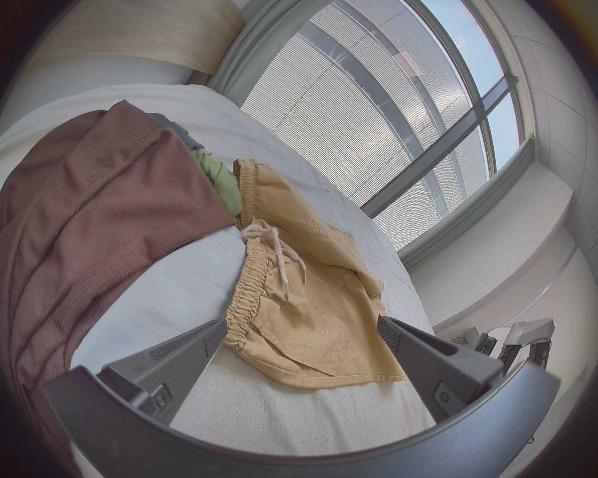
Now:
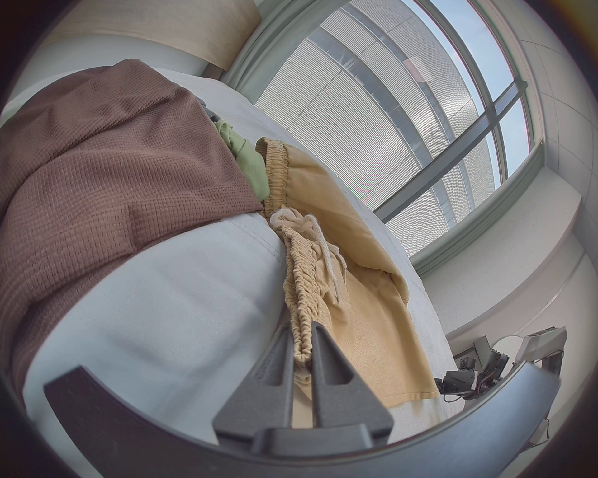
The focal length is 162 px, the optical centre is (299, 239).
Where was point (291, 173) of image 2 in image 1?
[259, 191]
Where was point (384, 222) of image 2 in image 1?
[372, 216]
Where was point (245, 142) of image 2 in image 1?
[221, 167]
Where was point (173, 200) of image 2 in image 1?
[170, 230]
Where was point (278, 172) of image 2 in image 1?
[249, 190]
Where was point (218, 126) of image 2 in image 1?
[198, 156]
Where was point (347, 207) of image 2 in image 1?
[306, 216]
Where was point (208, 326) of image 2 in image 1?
[195, 305]
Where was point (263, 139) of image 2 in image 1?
[237, 161]
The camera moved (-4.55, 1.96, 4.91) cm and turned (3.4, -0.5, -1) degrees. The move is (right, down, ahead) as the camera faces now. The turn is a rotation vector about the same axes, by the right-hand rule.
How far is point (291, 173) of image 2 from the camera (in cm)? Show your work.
In image 1: (259, 191)
Lens distortion: small
Corrected for the turn = (259, 191) rotated by (-3.4, 0.5, 1) degrees = (262, 201)
Parallax in x = 262 − 291 = -29 px
Pixels from centre = 262 − 299 = -37 px
Depth = (focal length × move right − pixels from centre × move ahead) / parallax = (162 × (-4.55) − (-37) × 4.91) / (-29) = (-737.1 − (-181.67)) / (-29) = -555.43 / (-29) = 19.2 cm
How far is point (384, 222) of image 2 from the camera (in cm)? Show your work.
In image 1: (372, 216)
Lens distortion: too large to triangulate
Depth ≈ 136.5 cm
